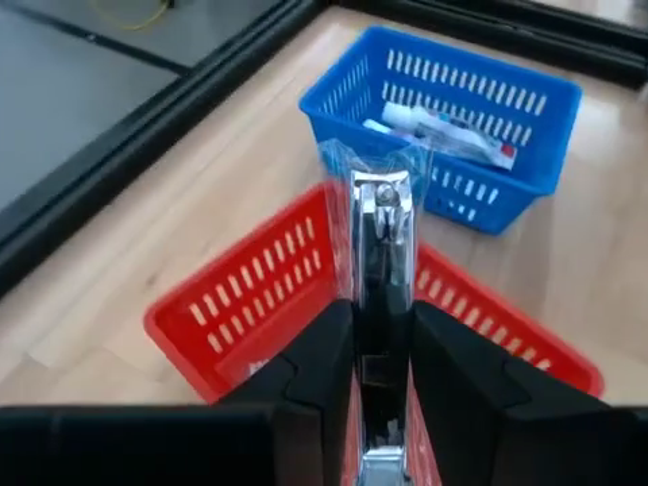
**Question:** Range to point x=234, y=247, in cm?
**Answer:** 18.7 cm.

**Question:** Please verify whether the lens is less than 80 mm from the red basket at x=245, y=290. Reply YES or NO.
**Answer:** NO.

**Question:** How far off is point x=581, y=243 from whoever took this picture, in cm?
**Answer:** 26.8 cm.

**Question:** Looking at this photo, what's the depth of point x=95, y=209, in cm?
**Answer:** 28.1 cm.

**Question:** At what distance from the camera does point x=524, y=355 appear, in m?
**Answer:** 0.182 m.

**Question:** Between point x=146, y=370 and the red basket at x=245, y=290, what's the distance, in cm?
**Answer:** 6.9 cm.

